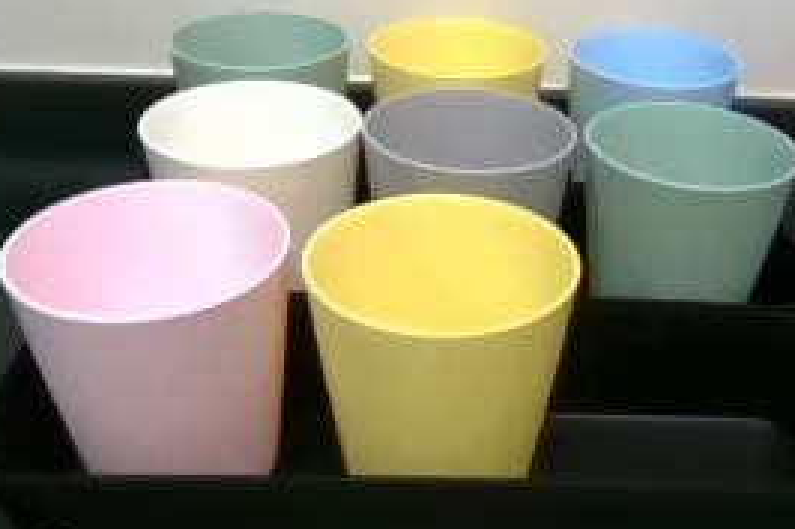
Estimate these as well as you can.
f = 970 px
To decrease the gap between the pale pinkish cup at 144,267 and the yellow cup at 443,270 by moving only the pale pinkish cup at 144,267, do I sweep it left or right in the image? Right
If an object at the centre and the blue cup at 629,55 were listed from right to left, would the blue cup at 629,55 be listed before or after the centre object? Before
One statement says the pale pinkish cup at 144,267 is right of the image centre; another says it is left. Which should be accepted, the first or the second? The second
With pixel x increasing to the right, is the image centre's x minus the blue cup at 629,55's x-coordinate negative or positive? Negative
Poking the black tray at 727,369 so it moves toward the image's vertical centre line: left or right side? Right
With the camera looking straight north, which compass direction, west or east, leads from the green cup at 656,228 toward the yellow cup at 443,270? West
